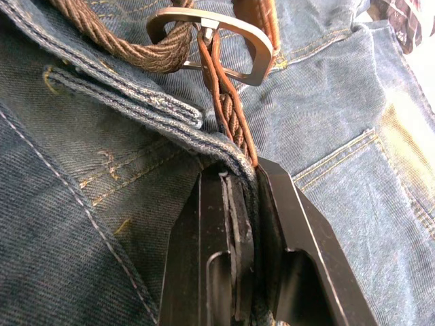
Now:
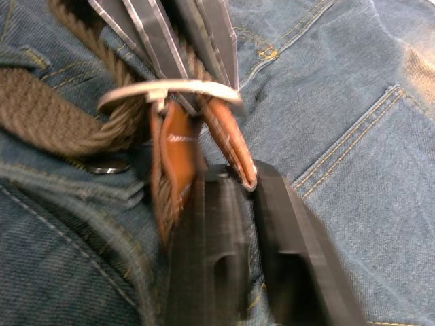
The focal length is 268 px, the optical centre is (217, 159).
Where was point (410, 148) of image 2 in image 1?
[370, 186]
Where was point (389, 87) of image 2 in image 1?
[367, 130]
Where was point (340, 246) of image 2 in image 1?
hidden
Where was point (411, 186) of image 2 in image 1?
[364, 218]
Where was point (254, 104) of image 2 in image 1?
[258, 104]
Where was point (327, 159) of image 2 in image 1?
[306, 175]
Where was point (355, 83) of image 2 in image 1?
[341, 117]
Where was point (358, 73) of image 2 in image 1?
[346, 108]
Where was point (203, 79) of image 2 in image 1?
moved
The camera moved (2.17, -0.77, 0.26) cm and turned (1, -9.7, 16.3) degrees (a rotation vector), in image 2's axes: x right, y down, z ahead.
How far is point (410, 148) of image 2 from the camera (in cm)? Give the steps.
In image 1: (370, 186)
Lens distortion: small
With the camera's turn undone = (370, 186) rotated by (-1, 9.7, -16.3) degrees = (439, 138)
Shift in x = 439 - 410 = 29 px
Pixels from centre = 439 - 217 = 222 px
Depth = (focal length · move right - pixels from centre · move ahead) / shift = (268 · 2.17 - 222 · 0.26) / 29 = (581.56 - 57.72) / 29 = 523.84 / 29 = 18.1 cm
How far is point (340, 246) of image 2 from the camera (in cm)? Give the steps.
In image 1: hidden, so can't triangulate
Depth by eye ≈ 13.3 cm
